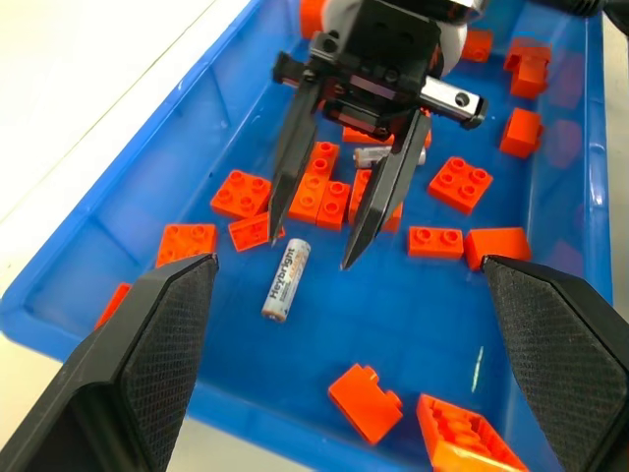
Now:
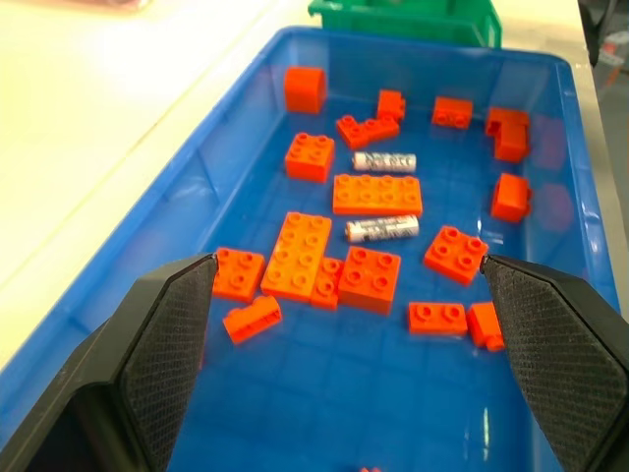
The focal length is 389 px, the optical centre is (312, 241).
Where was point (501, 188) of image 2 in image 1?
[512, 123]
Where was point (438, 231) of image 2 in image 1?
[445, 162]
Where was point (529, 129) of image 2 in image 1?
[549, 65]
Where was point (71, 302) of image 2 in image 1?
[92, 201]
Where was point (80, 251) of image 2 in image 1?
[96, 166]
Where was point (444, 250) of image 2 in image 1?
[449, 178]
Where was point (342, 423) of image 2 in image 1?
[339, 328]
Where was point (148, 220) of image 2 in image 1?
[163, 132]
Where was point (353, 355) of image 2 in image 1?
[353, 271]
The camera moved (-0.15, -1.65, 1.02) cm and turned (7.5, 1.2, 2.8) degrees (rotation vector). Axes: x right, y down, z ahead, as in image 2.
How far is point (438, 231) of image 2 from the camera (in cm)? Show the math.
Match in image 1: (445, 162)
Lens distortion: small
With the camera's turn undone = (445, 162) rotated by (-7.5, -1.2, -2.8) degrees = (431, 208)
Shift in y = 208 − 231 = -23 px
Pixels from centre = 208 − 241 = -33 px
Depth = (focal length × move down − pixels from centre × move ahead) ÷ shift = (389 × (-1.65) − (-33) × 1.02) ÷ (-23) = (-641.85 − (-33.66)) ÷ (-23) = -608.19 ÷ (-23) = 26.4 cm
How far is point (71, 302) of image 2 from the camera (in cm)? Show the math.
Match in image 1: (92, 201)
Lens distortion: small
With the camera's turn undone = (92, 201) rotated by (-7.5, -1.2, -2.8) degrees = (81, 263)
Shift in y = 263 − 302 = -39 px
Pixels from centre = 263 − 241 = 22 px
Depth = (focal length × move down − pixels from centre × move ahead) ÷ shift = (389 × (-1.65) − 22 × 1.02) ÷ (-39) = (-641.85 − 22.44) ÷ (-39) = -664.29 ÷ (-39) = 17.0 cm
